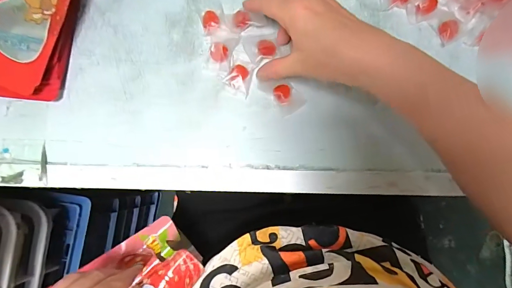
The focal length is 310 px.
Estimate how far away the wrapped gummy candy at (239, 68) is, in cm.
34.8
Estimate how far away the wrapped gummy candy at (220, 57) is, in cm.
34.8
